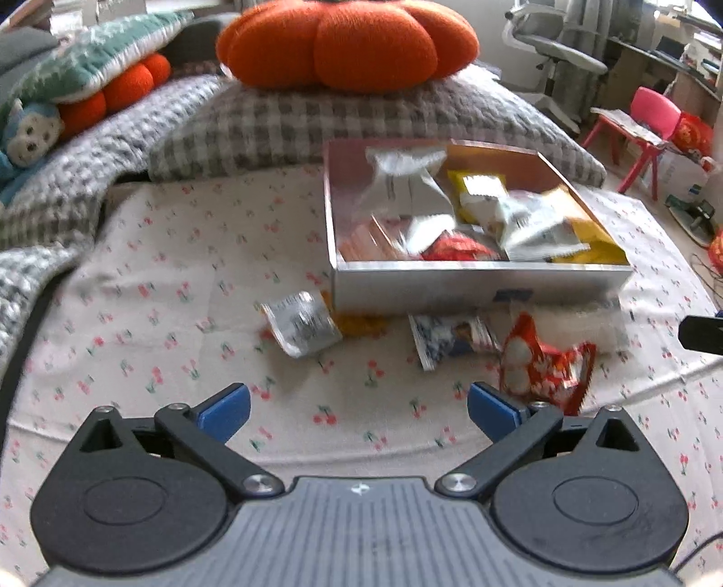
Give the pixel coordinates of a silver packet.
(302, 321)
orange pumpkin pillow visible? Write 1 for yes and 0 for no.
1
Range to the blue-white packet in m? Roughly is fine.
In this image, the depth of the blue-white packet is roughly 0.21 m.
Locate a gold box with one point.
I can't find the gold box in this picture.
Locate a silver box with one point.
(479, 281)
